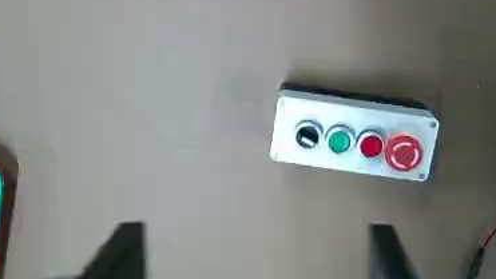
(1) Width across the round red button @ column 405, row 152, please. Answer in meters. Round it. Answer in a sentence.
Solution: From the image, the width of the round red button @ column 405, row 152 is estimated at 0.04 meters.
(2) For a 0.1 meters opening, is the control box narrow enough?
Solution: Yes.
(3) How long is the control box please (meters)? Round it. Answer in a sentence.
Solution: The estimate for the length of the control box is 0.17 meters.
